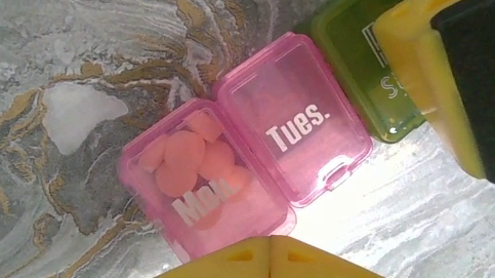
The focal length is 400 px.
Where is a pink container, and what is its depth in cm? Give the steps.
Pixel: (218, 173)
Edge pixels: (157, 223), (343, 93)
Apparent span = sqrt((343 - 157)**2 + (223 - 93)**2) = 227 px
Physical span ~ 5.7 cm
Depth = focal length * physical span / apparent span = 400 * 5.7 / 227 = 10.0 cm
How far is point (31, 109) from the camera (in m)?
0.107
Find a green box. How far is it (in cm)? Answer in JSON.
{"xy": [341, 25], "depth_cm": 10.2}
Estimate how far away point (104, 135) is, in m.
0.112
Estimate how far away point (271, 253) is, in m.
0.079
